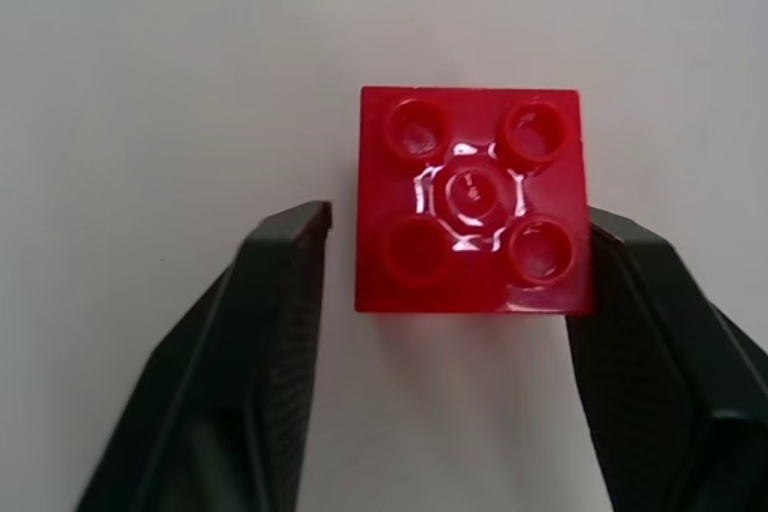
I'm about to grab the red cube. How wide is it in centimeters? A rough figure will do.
About 3cm.
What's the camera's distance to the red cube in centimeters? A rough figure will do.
The camera is 8cm from the red cube.
